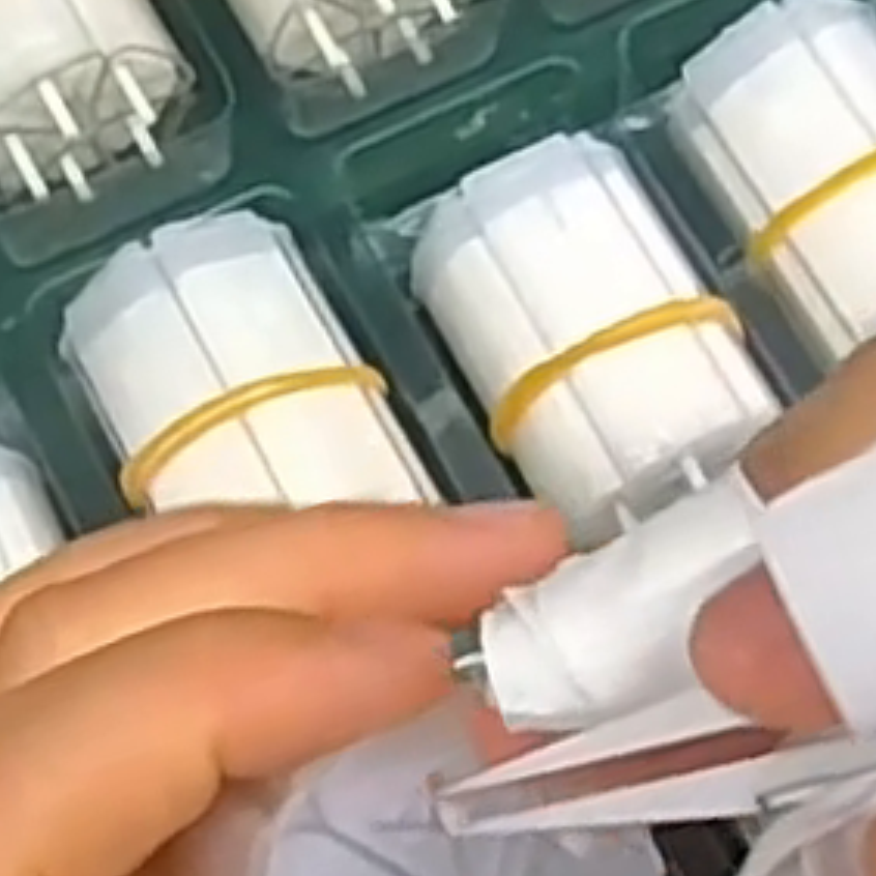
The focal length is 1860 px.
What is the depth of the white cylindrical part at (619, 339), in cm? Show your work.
Opposite edges: (490, 164), (679, 497)
True span ≈ 6.0 cm
Apparent span = √((679 − 490)² + (497 − 164)²) = 383 px
Depth = focal length × true span / apparent span = 1860 × 6.0 / 383 = 29.1 cm
